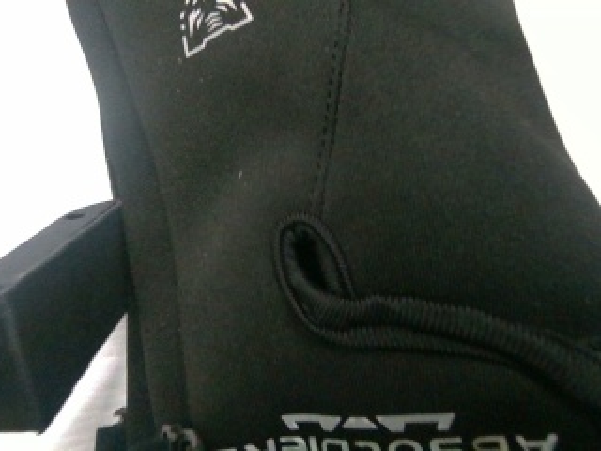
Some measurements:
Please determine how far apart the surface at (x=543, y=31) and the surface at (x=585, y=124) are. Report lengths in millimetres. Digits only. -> 29
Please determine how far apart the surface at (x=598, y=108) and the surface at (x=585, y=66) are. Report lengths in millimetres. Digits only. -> 12
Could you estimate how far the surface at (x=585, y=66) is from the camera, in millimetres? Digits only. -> 107
